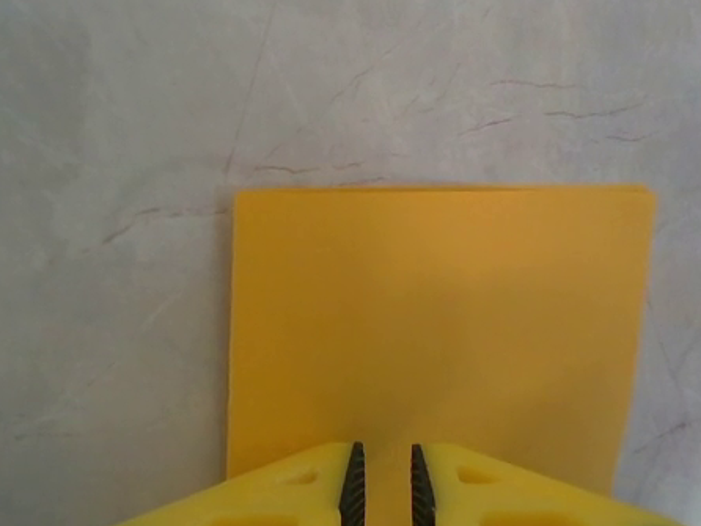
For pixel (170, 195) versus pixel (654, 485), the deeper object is pixel (654, 485).
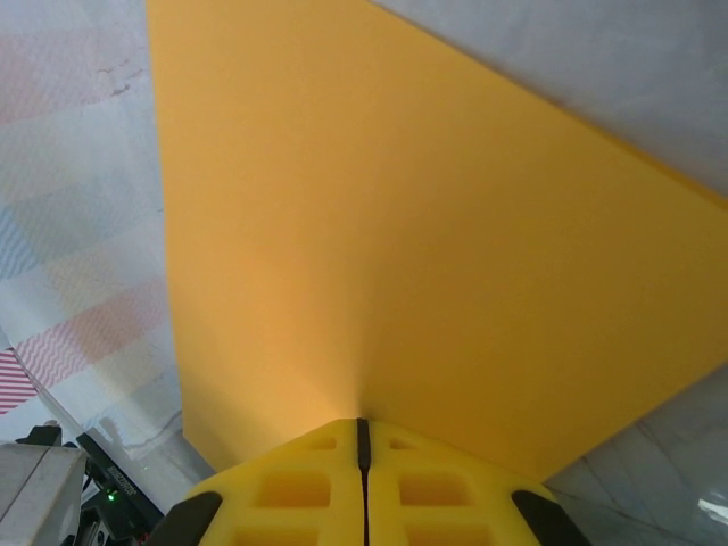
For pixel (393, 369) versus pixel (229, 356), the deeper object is pixel (229, 356).
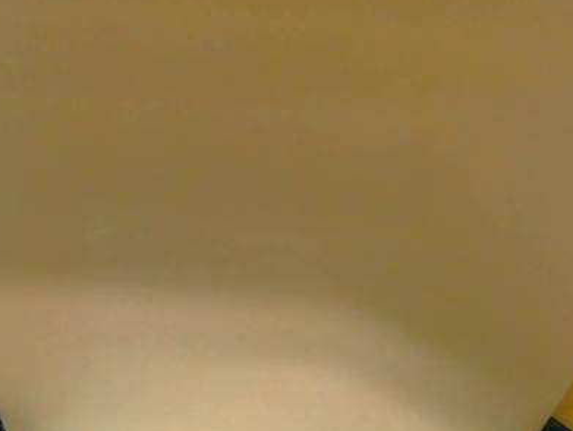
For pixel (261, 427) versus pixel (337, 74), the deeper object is pixel (261, 427).
